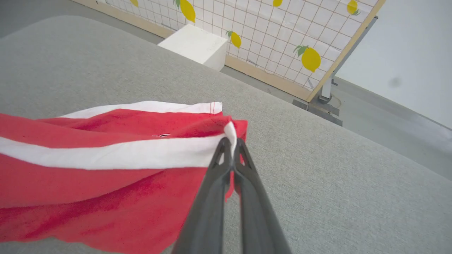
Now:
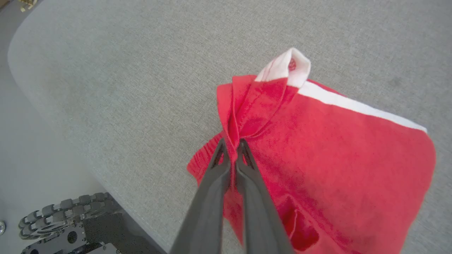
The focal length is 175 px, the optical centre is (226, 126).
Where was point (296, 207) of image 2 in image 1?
out of view
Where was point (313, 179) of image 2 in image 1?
out of view
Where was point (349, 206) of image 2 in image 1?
out of view
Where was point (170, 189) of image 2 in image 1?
out of view
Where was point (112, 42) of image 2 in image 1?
out of view
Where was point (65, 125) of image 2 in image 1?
out of view
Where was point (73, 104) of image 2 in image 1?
out of view
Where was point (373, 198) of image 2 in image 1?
out of view
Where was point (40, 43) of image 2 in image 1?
out of view
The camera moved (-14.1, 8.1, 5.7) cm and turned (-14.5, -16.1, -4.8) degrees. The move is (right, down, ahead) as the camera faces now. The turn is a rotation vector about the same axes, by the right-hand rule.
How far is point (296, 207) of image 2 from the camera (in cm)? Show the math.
Same point in image 1: out of view, so can't triangulate
Estimated depth ~ 13.9 cm
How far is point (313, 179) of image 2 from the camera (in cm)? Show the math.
Same point in image 1: out of view, so can't triangulate
Estimated depth ~ 14.1 cm
